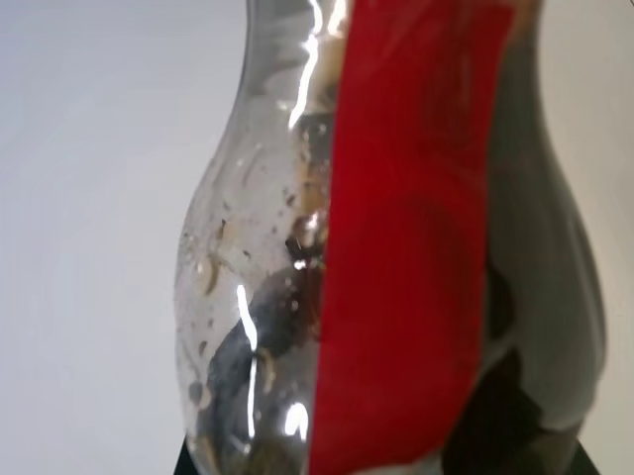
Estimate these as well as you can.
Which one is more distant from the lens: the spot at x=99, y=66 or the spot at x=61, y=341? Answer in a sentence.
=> The more distant is the spot at x=99, y=66.
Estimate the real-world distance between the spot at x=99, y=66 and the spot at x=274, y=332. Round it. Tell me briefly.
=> Roughly 49cm.
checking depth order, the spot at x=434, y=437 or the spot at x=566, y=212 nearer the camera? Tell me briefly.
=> The spot at x=434, y=437, by the look of it.
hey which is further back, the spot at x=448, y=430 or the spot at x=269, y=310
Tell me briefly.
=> the spot at x=269, y=310
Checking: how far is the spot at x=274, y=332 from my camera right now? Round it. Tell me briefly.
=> Maybe 8cm.
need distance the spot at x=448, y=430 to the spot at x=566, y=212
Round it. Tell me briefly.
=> Around 21cm, point to point.
